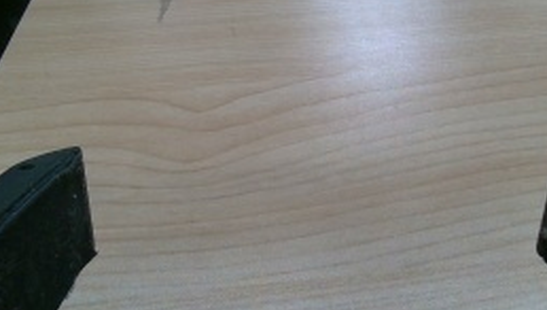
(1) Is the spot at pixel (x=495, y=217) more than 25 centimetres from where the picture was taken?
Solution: no
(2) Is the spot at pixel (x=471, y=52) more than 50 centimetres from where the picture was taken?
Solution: no
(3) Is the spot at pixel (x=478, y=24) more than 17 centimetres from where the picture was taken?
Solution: yes
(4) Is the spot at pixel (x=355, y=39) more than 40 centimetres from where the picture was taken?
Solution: no
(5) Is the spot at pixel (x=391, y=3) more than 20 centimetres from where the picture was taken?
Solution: yes
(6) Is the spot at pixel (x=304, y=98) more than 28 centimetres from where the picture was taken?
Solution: no
